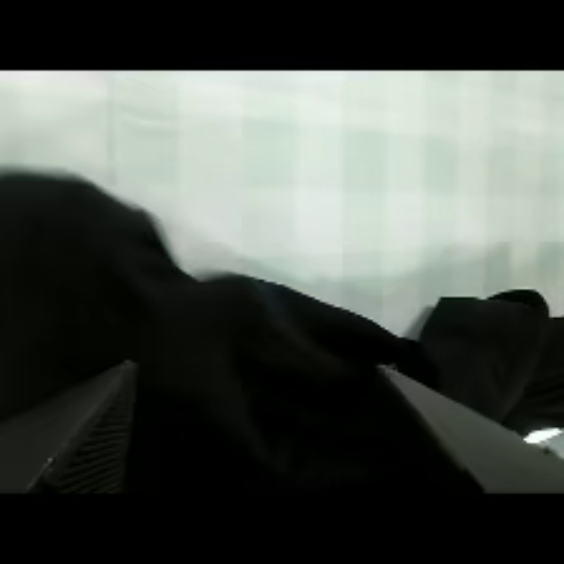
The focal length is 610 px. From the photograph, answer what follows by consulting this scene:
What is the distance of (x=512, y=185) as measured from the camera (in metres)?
0.48

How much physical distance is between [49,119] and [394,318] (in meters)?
0.25

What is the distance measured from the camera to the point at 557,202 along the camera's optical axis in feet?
1.72

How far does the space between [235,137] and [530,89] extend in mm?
291

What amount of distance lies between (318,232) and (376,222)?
0.05m

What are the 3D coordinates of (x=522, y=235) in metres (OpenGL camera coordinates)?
(0.214, 0.047, -0.499)

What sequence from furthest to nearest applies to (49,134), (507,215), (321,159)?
(507,215) > (321,159) > (49,134)

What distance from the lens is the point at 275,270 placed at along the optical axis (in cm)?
35.1

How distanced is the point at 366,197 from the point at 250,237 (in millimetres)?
94

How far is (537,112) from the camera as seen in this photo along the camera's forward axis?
1.626 feet

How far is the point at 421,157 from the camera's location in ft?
1.37

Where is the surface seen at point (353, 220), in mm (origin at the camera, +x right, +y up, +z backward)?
(58, 45, -384)

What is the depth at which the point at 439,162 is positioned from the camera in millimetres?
428

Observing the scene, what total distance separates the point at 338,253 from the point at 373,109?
95 millimetres

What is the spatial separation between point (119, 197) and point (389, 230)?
7.48 inches

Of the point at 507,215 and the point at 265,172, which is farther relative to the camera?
the point at 507,215

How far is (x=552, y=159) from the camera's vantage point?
515 millimetres

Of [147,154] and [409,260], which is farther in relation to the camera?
[409,260]

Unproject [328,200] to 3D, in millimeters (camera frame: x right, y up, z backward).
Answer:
(40, 56, -370)

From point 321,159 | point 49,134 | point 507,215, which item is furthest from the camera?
point 507,215

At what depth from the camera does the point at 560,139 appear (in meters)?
0.52

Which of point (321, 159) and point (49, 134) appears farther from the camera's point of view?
point (321, 159)

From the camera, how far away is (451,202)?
0.44 meters
